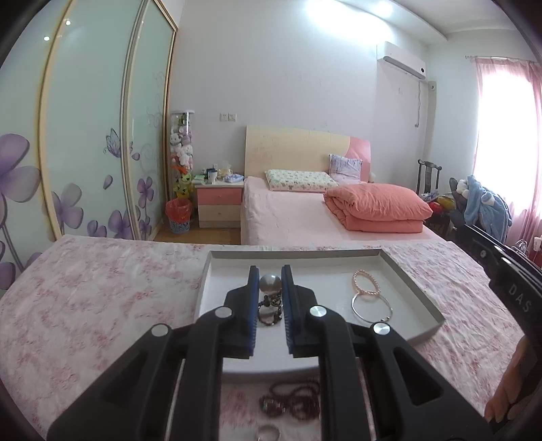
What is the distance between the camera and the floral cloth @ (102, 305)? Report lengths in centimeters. 21.4 cm from the camera.
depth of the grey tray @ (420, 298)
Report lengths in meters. Close to 0.248 m.
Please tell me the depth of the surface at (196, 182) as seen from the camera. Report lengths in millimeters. Roughly 1901 mm.
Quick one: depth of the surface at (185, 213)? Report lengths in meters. Looks like 1.862 m.
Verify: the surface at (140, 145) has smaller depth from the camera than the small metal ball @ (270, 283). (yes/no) no
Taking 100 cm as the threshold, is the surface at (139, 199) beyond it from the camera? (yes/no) yes
